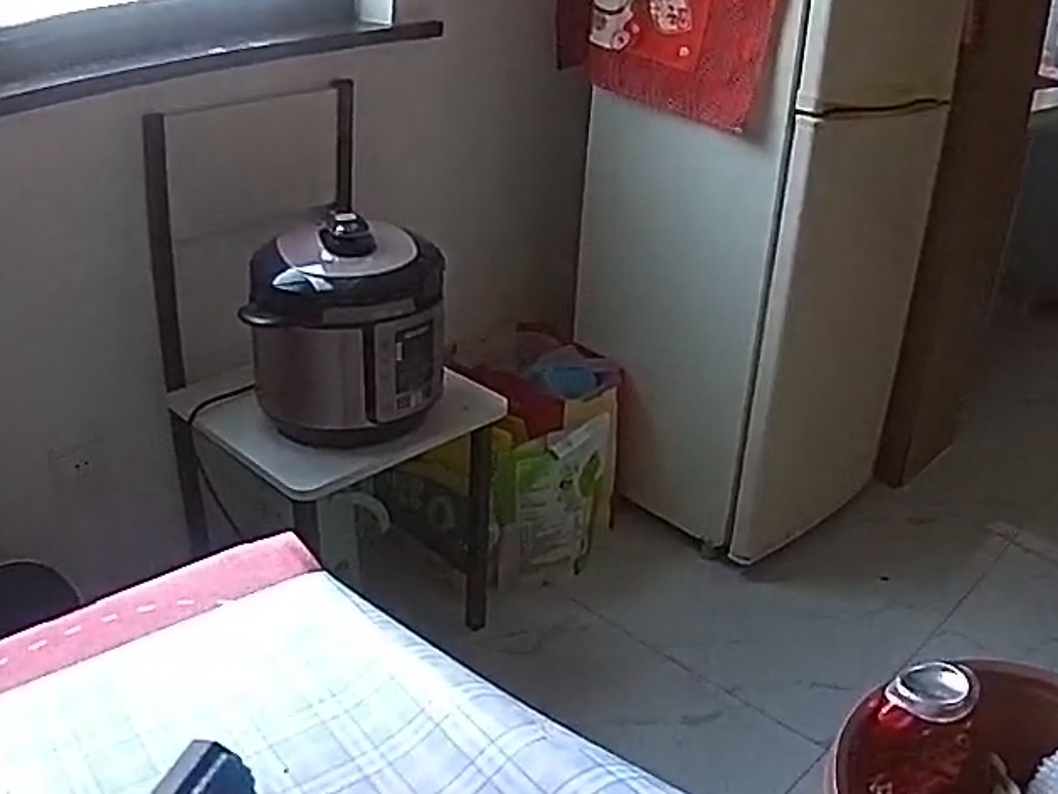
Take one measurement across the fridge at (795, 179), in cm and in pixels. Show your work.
Real size ≈ 64.0 cm
Edges: (589, 138), (929, 206)
Apparent size = sqrt((929 - 589)^2 + (206 - 138)^2) = 347 px
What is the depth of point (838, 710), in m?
1.67
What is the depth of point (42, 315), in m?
1.26
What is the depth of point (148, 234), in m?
1.35
